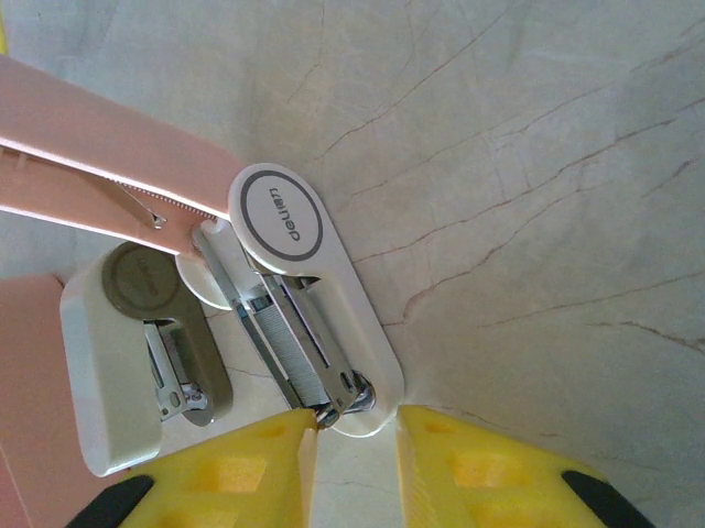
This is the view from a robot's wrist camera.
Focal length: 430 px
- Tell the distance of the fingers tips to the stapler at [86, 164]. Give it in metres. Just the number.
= 0.071
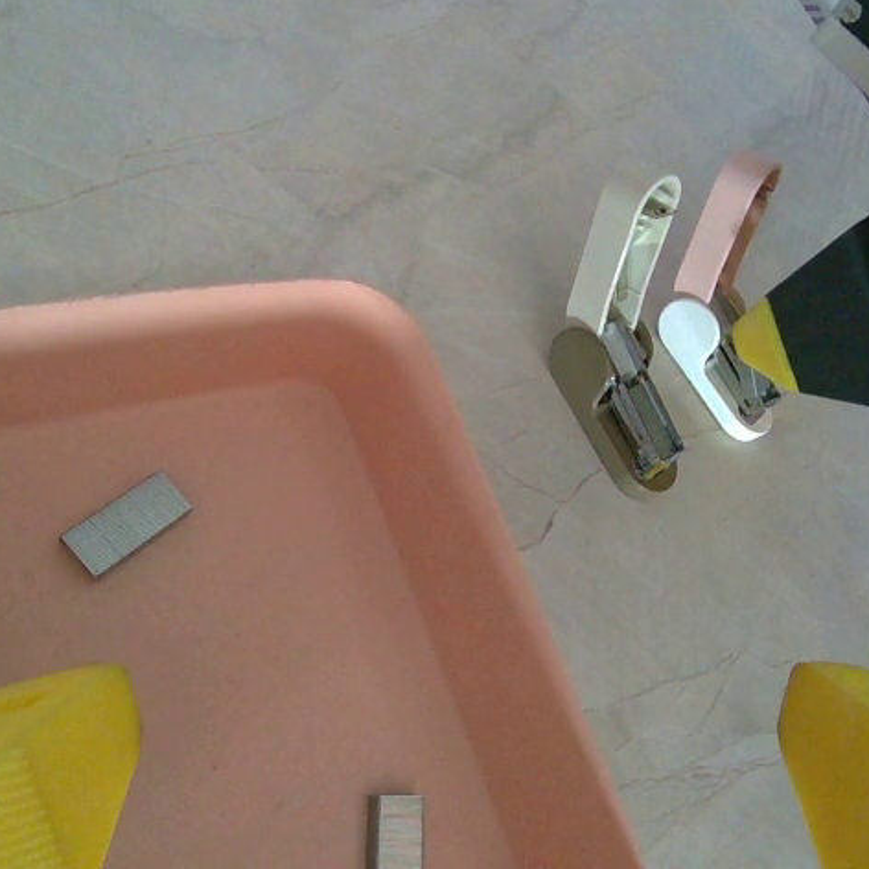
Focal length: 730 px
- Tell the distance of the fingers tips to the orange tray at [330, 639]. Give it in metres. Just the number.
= 0.101
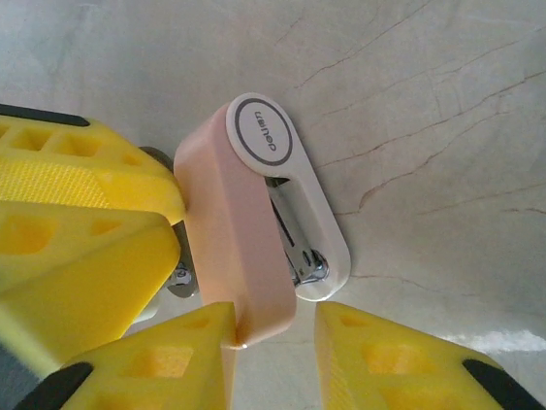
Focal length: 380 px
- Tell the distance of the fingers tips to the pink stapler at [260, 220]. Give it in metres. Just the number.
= 0.025
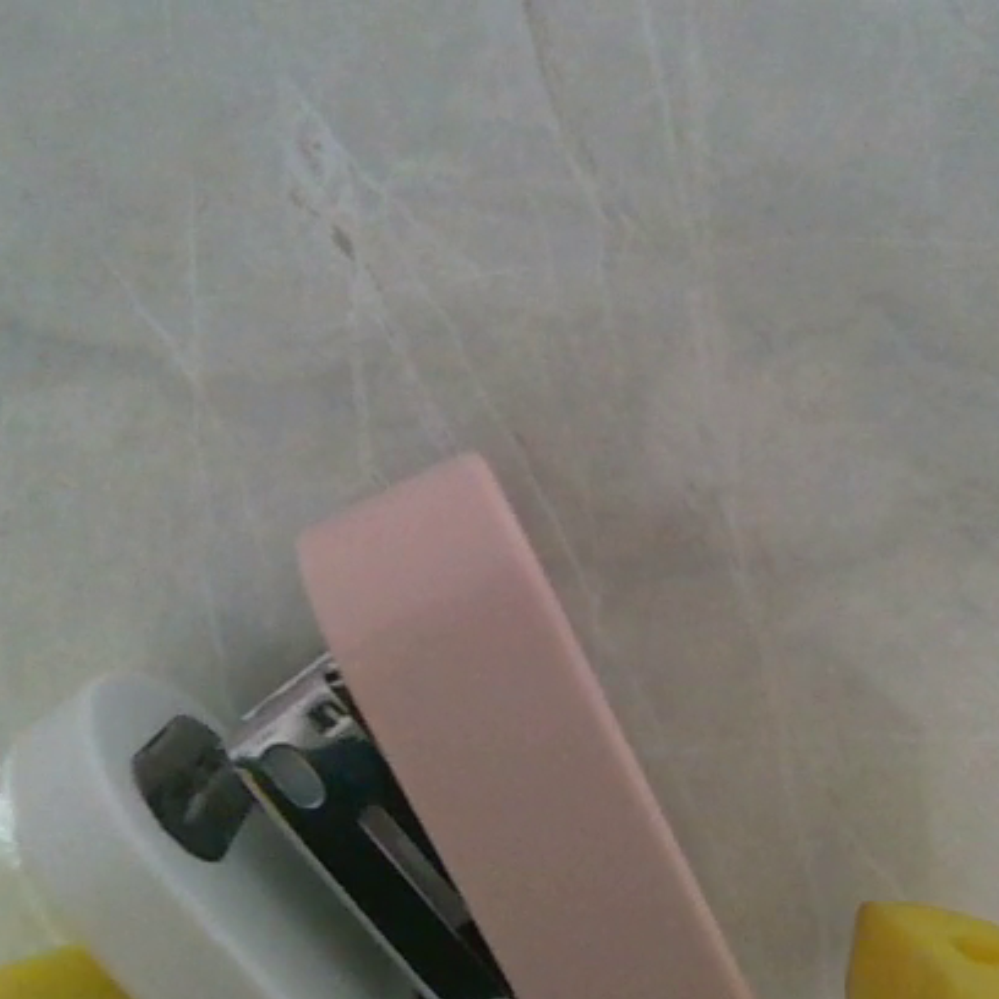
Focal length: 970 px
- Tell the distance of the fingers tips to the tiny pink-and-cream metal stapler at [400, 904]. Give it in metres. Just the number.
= 0.029
